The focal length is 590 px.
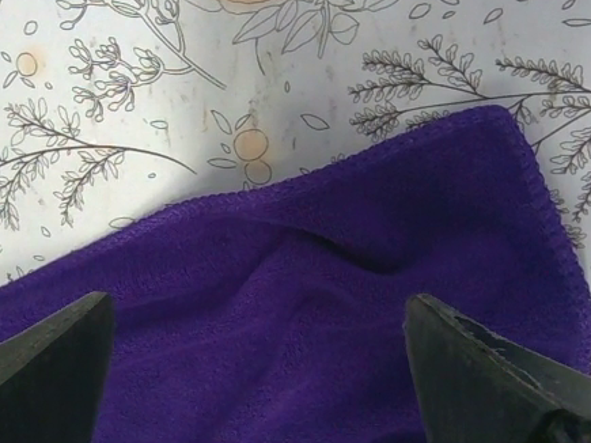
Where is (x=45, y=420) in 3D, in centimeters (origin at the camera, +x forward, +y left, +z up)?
(10.0, 4.4, -3.5)

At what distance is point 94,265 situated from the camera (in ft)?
0.763

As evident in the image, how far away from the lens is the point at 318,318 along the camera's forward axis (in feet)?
0.707

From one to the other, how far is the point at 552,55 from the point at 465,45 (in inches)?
0.98

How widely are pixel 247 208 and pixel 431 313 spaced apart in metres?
0.097

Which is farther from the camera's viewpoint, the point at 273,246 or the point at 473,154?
the point at 273,246

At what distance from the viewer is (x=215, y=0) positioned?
7.75 inches

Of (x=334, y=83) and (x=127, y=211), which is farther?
(x=127, y=211)

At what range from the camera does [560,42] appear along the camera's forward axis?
6.97 inches

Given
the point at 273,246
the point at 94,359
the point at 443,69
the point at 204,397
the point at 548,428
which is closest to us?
the point at 548,428

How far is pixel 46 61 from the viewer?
0.713 feet

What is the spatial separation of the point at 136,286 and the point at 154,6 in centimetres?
10.4

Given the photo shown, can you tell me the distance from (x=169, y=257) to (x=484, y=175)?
11.7cm

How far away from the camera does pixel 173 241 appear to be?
0.222 metres

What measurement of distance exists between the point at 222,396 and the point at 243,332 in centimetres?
3.1

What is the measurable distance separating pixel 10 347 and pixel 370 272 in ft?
0.430

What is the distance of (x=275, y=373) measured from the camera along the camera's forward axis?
8.81 inches

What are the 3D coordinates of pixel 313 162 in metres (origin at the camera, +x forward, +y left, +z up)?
(0.204, -0.006, 0.020)

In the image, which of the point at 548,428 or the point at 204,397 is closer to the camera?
the point at 548,428

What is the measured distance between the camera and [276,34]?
0.195m

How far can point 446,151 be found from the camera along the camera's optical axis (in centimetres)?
18.9

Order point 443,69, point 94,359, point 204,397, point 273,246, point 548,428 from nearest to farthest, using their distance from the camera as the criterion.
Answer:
point 548,428, point 94,359, point 443,69, point 273,246, point 204,397

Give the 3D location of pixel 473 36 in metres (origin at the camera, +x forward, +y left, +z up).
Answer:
(0.182, -0.053, 0.056)
